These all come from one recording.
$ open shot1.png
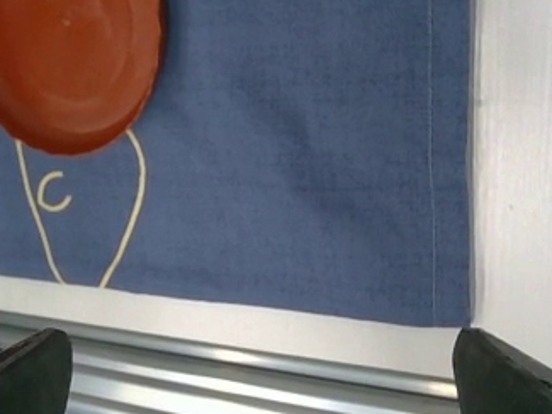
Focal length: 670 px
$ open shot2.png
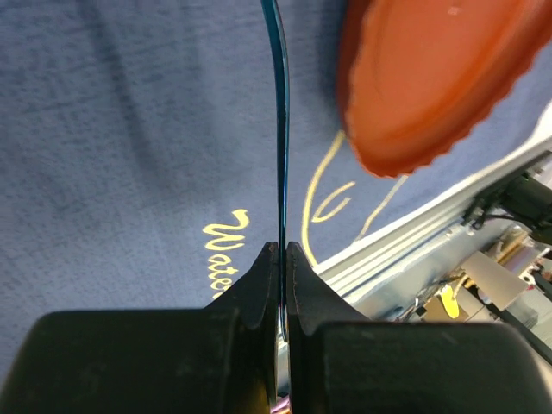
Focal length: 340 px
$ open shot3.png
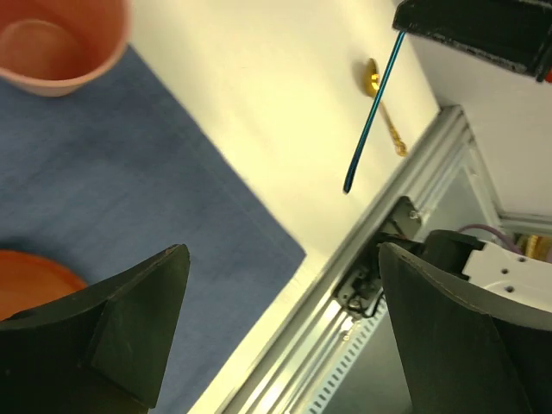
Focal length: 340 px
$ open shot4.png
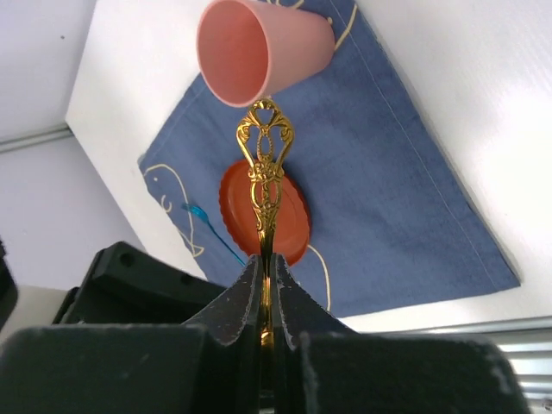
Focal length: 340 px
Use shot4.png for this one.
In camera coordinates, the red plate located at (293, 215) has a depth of 487 mm.
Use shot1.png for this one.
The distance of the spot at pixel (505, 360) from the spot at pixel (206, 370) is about 397 mm.
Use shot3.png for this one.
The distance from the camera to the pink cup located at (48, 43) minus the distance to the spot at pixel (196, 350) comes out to -97 mm.
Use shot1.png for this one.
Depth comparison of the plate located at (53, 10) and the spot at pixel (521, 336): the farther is the plate located at (53, 10).
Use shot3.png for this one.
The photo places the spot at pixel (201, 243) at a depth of 355 mm.
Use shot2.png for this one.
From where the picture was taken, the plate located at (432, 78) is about 190 mm away.
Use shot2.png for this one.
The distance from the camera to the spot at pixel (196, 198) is 152 mm.
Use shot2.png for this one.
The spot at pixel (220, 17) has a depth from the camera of 104 mm.
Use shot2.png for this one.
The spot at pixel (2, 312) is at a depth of 132 mm.
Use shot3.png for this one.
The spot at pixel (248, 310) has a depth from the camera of 395 mm.
